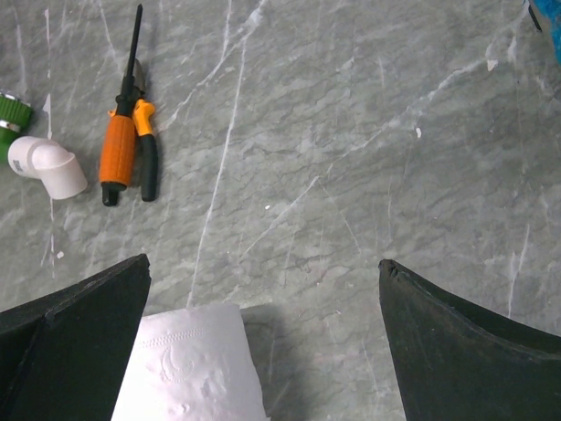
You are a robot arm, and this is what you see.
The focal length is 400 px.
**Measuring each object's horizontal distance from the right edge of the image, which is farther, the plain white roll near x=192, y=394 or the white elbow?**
The white elbow.

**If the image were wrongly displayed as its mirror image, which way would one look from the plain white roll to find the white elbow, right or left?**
Right.

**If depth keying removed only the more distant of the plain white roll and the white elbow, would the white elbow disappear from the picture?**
Yes.

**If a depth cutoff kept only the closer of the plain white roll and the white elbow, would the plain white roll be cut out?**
No.

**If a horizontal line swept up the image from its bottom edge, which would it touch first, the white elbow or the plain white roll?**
The plain white roll.

